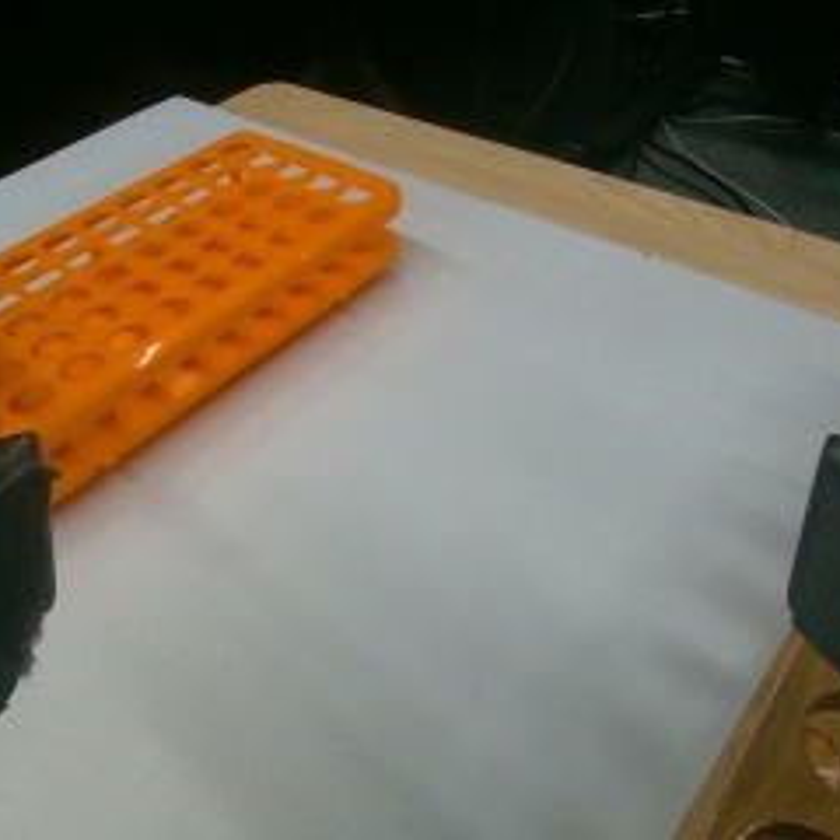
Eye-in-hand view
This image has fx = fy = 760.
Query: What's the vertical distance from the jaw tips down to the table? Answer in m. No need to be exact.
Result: 0.15 metres
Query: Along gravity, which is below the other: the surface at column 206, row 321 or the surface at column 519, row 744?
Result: the surface at column 519, row 744
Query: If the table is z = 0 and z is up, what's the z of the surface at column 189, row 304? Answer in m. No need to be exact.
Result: 0.04 metres
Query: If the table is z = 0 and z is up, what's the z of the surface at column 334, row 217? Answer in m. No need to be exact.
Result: 0.04 metres
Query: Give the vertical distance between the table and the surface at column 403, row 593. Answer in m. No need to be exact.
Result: 0.00 metres
